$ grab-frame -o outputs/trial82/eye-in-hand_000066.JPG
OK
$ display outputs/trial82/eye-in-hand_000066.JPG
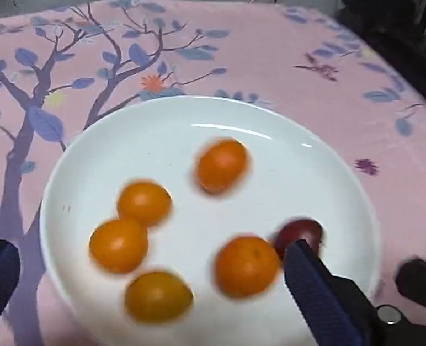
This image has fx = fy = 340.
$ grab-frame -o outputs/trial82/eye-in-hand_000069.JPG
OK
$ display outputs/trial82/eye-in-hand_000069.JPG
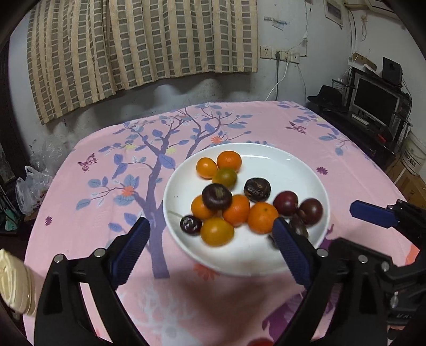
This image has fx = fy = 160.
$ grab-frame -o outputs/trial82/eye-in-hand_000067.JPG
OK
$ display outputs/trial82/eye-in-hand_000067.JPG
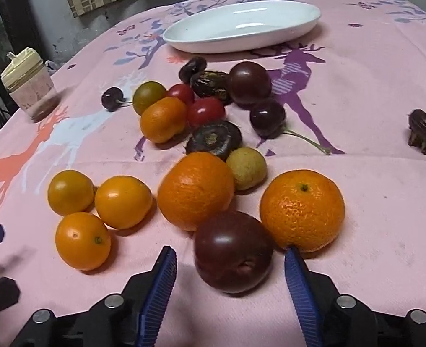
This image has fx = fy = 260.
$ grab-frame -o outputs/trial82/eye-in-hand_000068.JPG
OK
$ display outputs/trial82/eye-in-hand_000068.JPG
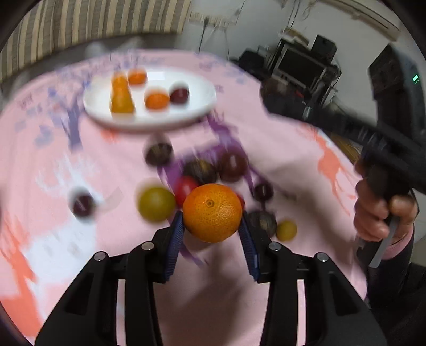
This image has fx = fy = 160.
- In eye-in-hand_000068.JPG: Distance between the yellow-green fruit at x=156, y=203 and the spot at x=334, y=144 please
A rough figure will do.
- 49 centimetres
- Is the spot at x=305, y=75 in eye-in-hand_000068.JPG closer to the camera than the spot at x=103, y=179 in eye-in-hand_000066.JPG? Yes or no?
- No
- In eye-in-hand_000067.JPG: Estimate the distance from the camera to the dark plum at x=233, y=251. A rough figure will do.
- 10 centimetres
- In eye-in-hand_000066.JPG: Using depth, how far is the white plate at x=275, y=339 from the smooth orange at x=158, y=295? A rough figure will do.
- 9 centimetres
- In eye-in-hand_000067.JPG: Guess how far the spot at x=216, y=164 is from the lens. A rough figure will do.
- 13 centimetres
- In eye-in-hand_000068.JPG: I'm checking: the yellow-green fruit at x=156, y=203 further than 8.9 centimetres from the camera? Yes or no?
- Yes
